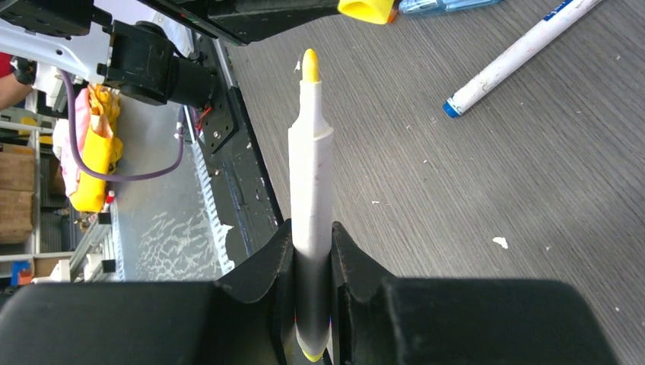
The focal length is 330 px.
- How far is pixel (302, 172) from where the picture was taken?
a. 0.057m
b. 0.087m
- b
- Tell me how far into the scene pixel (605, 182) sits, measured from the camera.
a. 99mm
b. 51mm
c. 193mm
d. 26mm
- c
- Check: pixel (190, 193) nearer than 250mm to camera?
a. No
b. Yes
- a
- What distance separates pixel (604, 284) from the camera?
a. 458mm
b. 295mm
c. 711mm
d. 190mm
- d
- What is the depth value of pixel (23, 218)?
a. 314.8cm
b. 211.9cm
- a
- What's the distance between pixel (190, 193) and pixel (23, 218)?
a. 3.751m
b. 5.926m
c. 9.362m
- a
